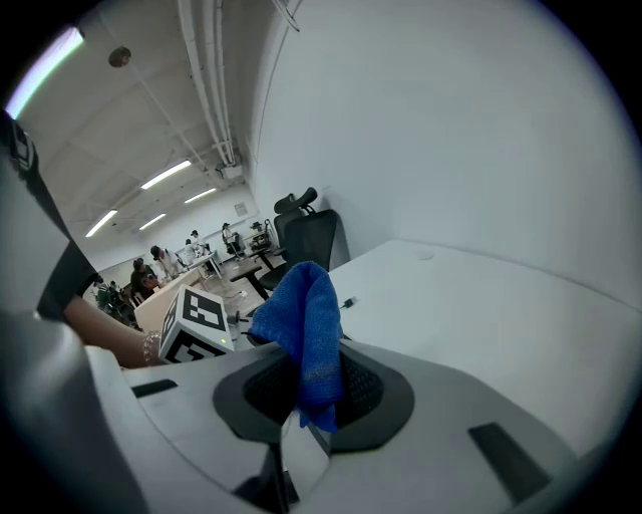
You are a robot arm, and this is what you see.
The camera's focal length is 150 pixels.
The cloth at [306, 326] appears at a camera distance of 9 centimeters.
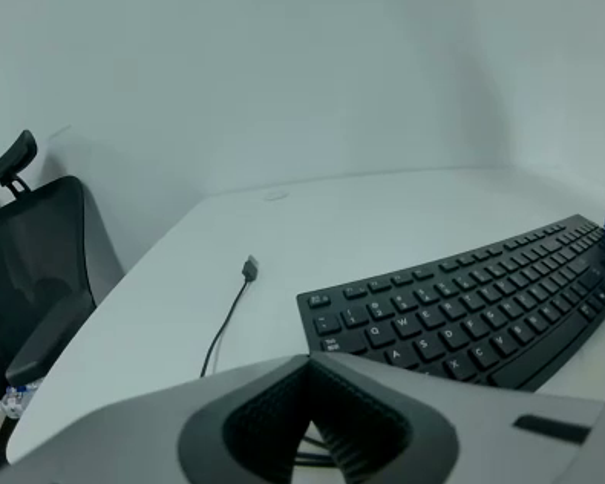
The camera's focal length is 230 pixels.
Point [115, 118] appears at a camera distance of 47 centimeters.
